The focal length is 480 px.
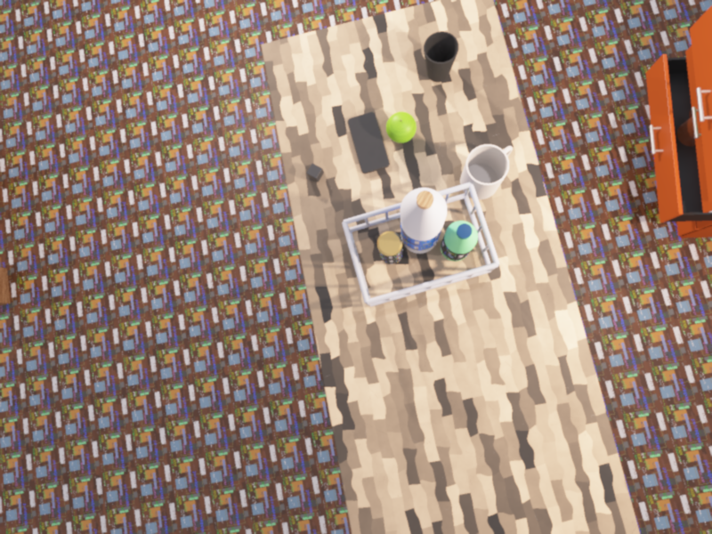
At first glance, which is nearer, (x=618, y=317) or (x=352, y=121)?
(x=352, y=121)

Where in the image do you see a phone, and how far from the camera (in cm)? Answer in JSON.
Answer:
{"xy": [368, 142], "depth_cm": 117.7}

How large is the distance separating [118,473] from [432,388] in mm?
1612

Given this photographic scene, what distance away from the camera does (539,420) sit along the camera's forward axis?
105.8cm

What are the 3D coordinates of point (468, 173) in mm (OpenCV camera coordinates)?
(242, -200, 1034)

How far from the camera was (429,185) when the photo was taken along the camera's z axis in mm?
1156

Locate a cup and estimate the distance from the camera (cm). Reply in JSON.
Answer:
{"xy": [440, 52], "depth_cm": 115.9}

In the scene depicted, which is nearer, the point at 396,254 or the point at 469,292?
the point at 396,254

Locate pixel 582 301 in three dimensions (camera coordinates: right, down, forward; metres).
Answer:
(0.910, 0.138, 1.933)

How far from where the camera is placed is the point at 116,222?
7.157ft

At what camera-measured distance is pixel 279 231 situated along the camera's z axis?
209.9cm

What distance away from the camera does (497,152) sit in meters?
1.052

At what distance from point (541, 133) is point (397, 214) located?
1219mm

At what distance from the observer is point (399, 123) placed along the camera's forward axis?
1.116 meters

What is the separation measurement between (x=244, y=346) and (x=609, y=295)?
151.0cm

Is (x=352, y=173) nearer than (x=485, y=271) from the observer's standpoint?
No

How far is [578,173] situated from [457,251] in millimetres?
1285

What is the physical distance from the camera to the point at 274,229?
2.103m

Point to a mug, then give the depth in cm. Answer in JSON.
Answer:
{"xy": [486, 169], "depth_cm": 114.3}

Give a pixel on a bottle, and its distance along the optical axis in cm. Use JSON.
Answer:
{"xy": [458, 240], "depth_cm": 97.3}

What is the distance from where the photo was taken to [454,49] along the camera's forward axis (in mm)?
1115
